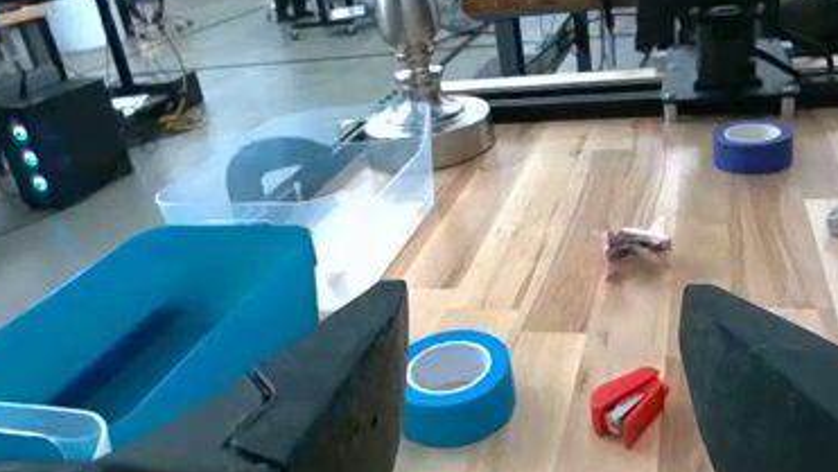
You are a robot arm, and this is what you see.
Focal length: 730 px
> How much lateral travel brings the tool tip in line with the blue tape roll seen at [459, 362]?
Left: 2.3 centimeters.
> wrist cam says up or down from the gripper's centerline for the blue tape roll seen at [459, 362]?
Down.
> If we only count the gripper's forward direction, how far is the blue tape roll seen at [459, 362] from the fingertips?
23.2 centimeters.
